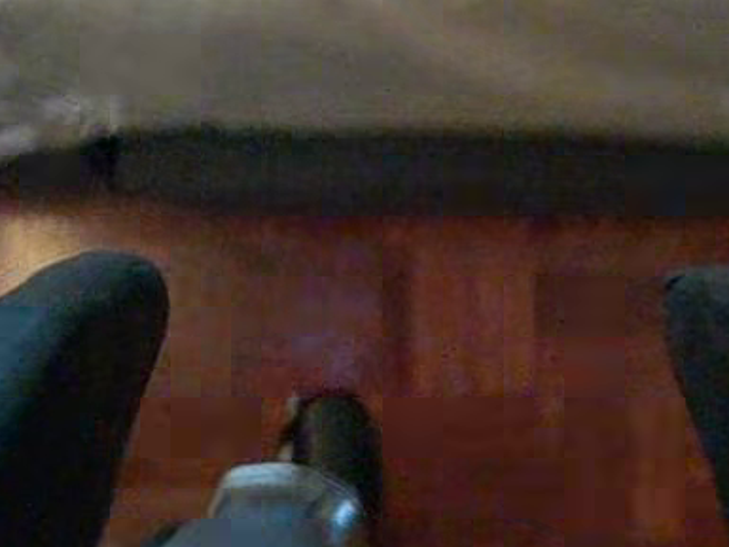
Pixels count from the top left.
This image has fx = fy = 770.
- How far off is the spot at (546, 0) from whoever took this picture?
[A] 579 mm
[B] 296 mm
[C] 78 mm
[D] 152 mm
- B
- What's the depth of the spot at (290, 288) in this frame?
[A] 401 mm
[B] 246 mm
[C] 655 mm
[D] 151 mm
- C
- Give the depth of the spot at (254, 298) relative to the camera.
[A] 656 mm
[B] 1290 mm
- A
